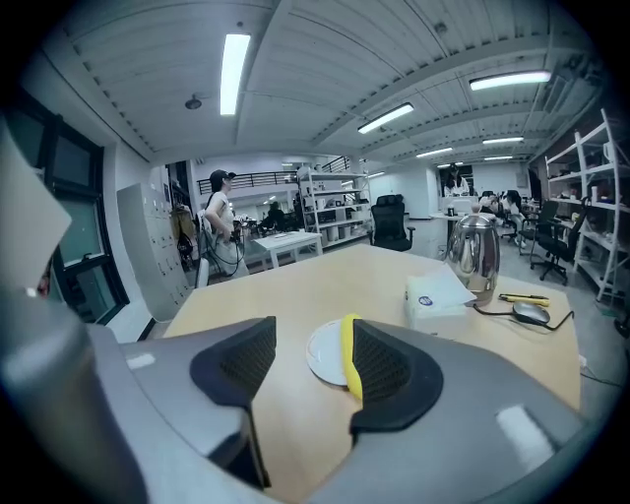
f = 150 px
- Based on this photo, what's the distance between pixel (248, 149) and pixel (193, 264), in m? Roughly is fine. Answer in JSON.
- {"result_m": 2.9}
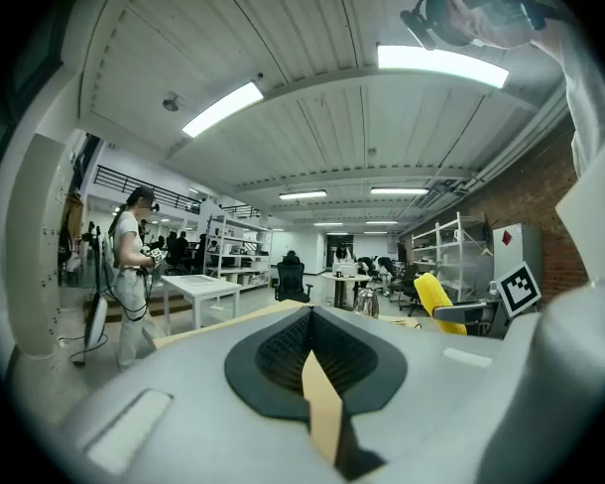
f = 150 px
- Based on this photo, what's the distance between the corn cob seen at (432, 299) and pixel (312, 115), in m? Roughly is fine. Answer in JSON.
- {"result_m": 2.2}
